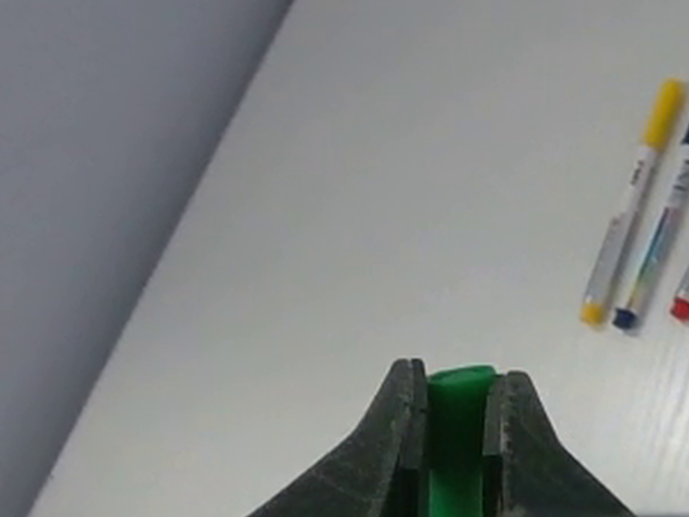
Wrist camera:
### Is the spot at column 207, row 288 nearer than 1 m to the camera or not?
Yes

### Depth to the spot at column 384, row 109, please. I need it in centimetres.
67.0 cm

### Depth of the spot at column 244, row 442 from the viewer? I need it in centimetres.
59.1 cm

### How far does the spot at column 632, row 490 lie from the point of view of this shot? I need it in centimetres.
37.1 cm

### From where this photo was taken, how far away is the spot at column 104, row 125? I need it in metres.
0.836 m

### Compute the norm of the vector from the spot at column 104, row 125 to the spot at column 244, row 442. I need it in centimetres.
36.7 cm

